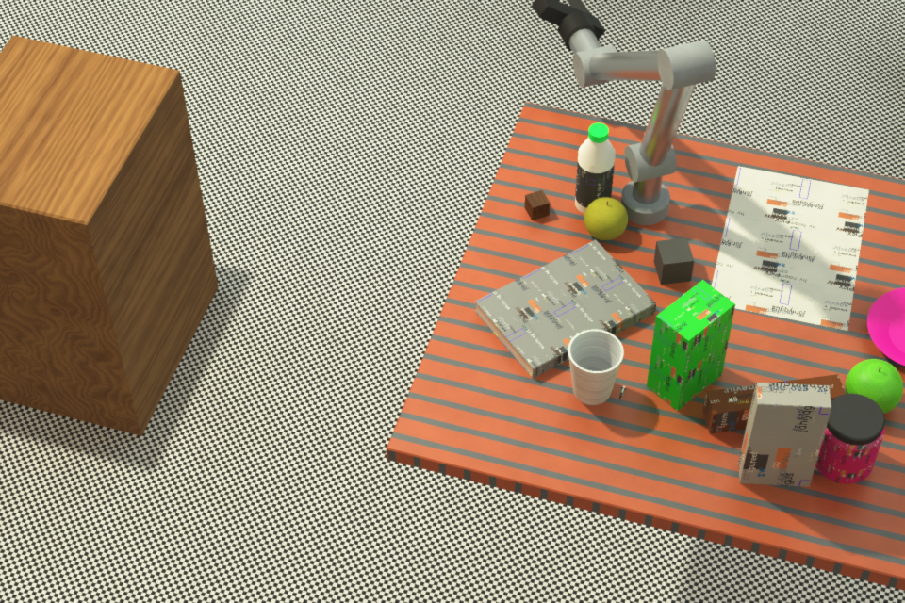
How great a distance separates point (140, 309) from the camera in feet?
10.718

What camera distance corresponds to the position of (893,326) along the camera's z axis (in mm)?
2487

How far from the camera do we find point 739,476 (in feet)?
7.612

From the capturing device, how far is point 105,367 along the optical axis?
3271 mm

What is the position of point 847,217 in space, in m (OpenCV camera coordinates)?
(0.622, -0.133, 2.632)

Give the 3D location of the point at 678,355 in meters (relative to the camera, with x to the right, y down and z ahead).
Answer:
(0.312, 0.075, 2.310)

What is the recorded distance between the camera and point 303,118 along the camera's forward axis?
4025mm

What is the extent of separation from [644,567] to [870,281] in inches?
35.86

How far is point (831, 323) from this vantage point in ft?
8.188

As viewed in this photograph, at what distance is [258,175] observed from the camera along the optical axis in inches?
153.69

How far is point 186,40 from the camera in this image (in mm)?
4207

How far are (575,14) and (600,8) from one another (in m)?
1.538

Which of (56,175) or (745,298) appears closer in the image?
(745,298)

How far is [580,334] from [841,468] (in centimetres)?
40.4

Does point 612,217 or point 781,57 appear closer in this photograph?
point 612,217

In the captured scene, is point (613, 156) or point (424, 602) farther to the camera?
point (424, 602)

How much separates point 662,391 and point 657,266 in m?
0.241
